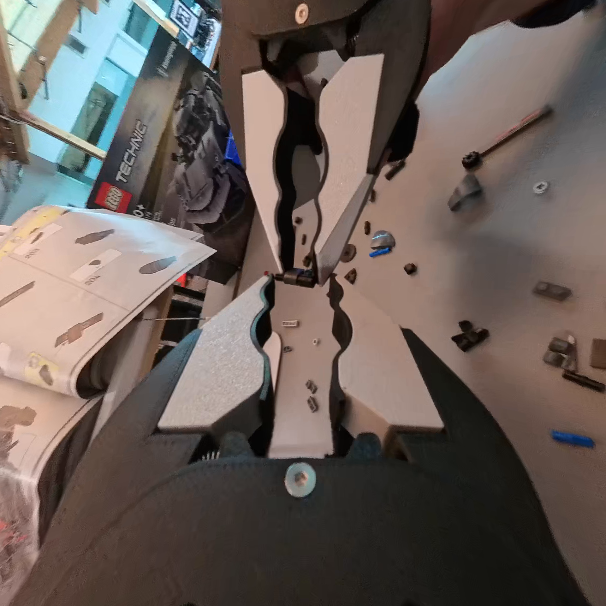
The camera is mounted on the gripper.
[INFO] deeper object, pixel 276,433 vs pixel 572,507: pixel 276,433
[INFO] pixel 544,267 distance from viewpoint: 6.8 in
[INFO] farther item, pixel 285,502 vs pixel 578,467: pixel 578,467
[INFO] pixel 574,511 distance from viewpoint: 5.3 in
